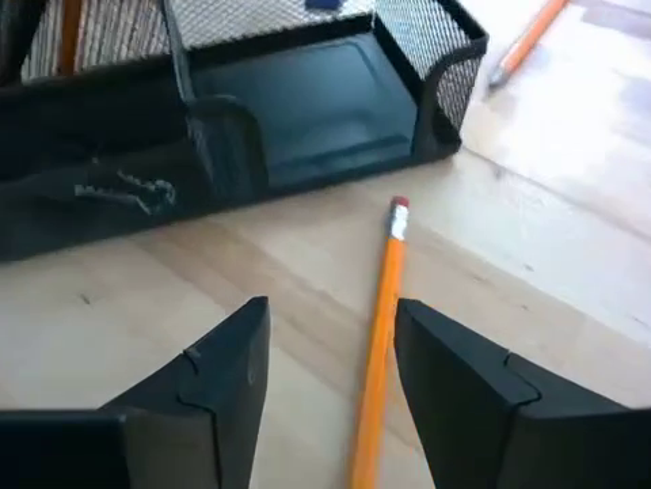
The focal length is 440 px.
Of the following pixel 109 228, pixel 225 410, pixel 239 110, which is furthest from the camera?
pixel 109 228

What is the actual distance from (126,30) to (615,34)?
0.26 m

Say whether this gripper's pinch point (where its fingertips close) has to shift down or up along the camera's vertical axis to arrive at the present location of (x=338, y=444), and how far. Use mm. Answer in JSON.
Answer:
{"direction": "down", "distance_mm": 40}

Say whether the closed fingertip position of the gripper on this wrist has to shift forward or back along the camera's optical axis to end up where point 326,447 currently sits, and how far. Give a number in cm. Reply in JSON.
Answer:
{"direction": "forward", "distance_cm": 1.9}

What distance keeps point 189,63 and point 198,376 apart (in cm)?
19.5

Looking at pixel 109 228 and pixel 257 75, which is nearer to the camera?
pixel 109 228

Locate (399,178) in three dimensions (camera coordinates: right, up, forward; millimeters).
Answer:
(30, 27, 183)

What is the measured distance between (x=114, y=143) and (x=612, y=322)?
0.20 m

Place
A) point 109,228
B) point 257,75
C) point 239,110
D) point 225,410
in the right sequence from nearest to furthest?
point 225,410 < point 239,110 < point 109,228 < point 257,75

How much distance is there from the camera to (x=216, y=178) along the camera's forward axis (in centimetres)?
16.0

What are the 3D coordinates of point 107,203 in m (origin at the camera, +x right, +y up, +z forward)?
(-0.084, 0.016, 0.164)

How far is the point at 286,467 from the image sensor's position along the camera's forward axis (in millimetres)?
126

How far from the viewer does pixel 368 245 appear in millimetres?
166

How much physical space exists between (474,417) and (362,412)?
6.6cm

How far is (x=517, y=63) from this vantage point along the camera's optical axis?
0.22m

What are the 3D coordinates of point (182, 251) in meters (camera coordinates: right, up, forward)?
(-0.055, -0.003, 0.166)

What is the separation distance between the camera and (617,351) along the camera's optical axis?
0.471ft

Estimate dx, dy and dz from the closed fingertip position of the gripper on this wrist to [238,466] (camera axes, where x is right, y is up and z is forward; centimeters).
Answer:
(-1.8, -1.8, -3.9)

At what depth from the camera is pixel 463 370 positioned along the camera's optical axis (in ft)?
0.24

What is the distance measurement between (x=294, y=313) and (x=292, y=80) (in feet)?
0.39

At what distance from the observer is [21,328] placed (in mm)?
150

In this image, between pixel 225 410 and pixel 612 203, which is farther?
pixel 612 203

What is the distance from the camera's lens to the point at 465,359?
2.92 inches

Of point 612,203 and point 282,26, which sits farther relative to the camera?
point 282,26

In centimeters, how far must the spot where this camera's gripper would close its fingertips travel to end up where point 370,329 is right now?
4.1

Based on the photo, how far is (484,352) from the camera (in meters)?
0.08
